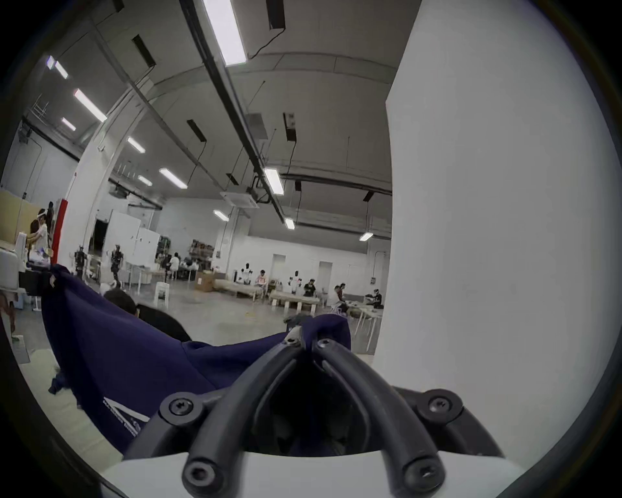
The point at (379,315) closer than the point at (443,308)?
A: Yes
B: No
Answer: B
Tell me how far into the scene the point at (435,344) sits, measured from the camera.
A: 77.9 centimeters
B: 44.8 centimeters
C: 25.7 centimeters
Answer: B
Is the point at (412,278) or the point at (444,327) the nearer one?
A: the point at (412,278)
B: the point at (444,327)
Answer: B
